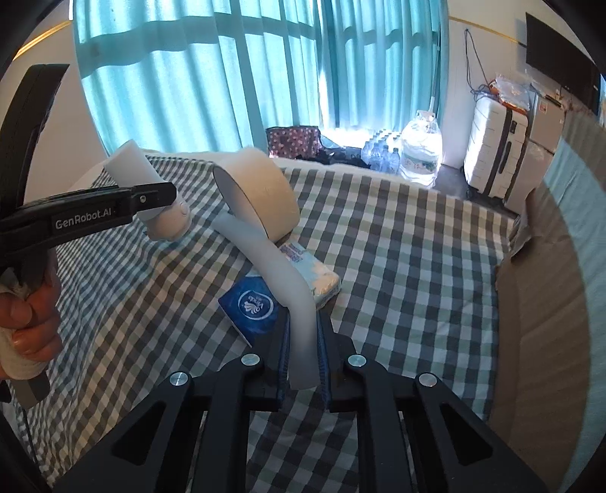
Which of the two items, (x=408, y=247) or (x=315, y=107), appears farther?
(x=315, y=107)

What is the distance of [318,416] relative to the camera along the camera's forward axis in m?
0.109

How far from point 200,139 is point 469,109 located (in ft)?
5.375

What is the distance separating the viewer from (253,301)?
0.145 meters

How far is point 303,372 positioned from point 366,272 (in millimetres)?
87

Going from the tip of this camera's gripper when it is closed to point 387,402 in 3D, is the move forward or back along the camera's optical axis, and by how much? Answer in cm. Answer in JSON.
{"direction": "back", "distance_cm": 7.6}

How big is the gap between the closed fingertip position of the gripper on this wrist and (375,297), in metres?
0.053

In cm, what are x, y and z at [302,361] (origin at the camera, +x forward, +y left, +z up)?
(10.4, 0.0, -5.1)

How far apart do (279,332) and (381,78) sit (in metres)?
1.858

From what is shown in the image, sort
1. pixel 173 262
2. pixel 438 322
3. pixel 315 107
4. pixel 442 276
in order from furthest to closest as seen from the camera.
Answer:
pixel 315 107, pixel 173 262, pixel 442 276, pixel 438 322

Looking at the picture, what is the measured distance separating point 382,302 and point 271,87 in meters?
1.480

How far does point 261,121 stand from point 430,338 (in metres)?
1.351

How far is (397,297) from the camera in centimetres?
14.8

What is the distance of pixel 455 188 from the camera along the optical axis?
1213 millimetres

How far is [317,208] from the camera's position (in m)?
0.207

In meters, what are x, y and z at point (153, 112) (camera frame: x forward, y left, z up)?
(0.612, 0.552, 0.526)

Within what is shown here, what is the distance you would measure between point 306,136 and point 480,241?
1.453 metres

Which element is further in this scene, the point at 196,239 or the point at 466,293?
the point at 196,239

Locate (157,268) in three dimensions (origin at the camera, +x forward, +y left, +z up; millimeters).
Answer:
(195, 140, -13)

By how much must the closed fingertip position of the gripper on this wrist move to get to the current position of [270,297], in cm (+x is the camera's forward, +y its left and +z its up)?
(1.5, 2.1, 1.0)

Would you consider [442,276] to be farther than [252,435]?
Yes

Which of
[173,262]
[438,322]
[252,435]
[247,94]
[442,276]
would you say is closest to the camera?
[252,435]

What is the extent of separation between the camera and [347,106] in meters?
1.576

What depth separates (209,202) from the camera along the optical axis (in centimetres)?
24.9

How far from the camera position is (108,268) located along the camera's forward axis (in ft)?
0.668

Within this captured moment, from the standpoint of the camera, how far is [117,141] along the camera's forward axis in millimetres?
565

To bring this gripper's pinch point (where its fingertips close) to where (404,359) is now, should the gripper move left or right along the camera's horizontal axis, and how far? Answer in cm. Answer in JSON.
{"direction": "right", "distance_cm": 5.9}
